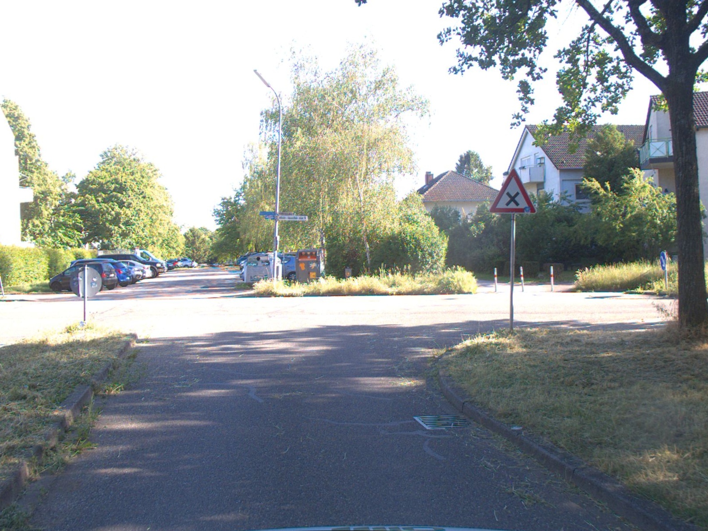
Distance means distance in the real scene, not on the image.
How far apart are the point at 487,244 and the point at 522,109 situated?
33.7 meters

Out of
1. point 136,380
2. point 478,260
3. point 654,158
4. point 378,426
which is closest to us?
point 378,426

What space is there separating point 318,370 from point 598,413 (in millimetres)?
4534

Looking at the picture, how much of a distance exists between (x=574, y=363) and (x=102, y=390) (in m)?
5.63

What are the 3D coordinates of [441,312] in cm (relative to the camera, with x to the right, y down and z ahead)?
(226, 116, 1852)

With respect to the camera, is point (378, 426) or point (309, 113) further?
point (309, 113)

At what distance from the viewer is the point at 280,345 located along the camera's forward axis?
12817 millimetres

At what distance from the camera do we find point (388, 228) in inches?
1376

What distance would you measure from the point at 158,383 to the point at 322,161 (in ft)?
85.4

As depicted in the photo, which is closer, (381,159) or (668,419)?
(668,419)

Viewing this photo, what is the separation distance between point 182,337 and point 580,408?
9.75m

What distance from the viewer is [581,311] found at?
17.7 meters

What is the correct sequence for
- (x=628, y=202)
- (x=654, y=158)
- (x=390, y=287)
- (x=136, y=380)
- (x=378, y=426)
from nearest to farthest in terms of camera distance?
(x=378, y=426), (x=136, y=380), (x=390, y=287), (x=628, y=202), (x=654, y=158)

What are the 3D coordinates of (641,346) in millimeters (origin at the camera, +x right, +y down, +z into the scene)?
(3888, 1044, 9672)

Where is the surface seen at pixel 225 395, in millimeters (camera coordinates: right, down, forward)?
(-1512, 1460, 8415)

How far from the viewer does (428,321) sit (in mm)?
16257

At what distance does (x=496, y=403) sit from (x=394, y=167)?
34.9m

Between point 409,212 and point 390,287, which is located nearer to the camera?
point 390,287

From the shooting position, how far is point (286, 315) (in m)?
19.1

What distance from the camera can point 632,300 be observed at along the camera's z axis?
66.4ft

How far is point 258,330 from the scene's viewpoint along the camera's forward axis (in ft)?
50.7

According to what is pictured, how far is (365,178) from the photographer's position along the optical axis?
35467 millimetres

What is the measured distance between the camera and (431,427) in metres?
6.73
